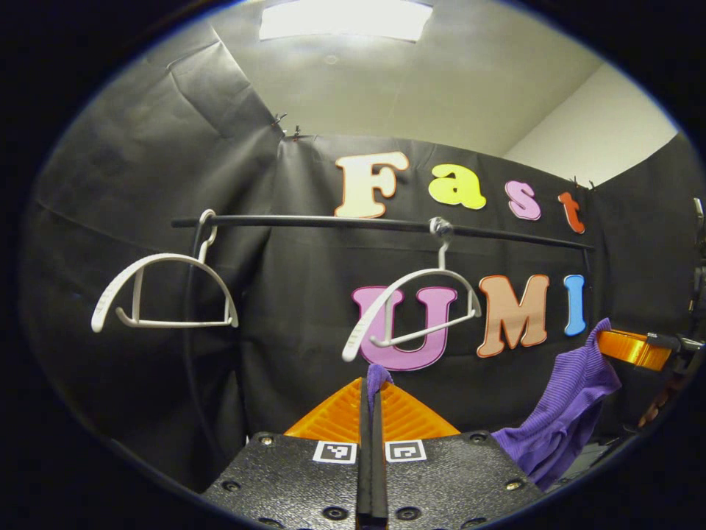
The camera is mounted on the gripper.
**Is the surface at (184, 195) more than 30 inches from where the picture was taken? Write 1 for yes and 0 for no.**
0

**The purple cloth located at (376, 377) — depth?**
Approximately 5.1 inches.

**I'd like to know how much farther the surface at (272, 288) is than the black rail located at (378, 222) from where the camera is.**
by 11.5 inches

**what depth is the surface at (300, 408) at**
About 20.5 inches.

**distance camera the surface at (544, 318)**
I'd estimate 23.1 inches.

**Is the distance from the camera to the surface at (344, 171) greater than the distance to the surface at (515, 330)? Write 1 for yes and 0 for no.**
1

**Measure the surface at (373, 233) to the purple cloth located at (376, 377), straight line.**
I get 24.3 inches.

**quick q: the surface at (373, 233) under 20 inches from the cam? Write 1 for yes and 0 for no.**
0

